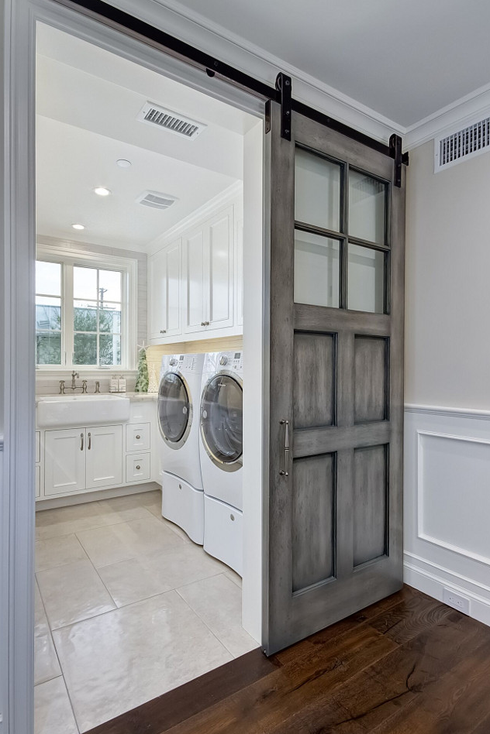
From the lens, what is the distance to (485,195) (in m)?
2.02

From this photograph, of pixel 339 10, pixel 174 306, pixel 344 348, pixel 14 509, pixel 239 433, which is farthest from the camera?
pixel 174 306

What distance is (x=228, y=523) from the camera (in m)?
2.51

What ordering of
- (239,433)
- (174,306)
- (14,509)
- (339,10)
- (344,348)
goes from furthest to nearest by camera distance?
(174,306)
(239,433)
(344,348)
(339,10)
(14,509)

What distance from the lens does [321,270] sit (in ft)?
6.48

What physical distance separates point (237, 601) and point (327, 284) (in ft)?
5.49

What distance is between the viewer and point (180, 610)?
211 centimetres

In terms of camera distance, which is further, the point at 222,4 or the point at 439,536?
the point at 439,536

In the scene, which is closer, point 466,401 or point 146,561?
point 466,401

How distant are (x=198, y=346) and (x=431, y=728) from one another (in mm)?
3362

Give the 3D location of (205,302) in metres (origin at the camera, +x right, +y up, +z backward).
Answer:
(-0.32, 0.51, -3.32)

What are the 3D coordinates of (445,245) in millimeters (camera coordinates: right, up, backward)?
(1045, 637, -2182)

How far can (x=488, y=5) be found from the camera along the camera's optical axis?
1494mm

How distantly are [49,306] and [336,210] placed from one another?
3.10 m

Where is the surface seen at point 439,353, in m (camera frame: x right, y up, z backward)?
(1.03, 0.07, -2.21)

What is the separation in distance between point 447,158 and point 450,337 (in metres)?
0.93

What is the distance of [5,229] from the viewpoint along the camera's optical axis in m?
1.25

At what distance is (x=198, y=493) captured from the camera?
9.29 ft

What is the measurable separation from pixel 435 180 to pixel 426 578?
2.12m

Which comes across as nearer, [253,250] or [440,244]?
[253,250]

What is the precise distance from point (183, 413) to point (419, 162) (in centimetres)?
214

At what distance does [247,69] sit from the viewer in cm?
172

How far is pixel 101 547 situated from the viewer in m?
2.84
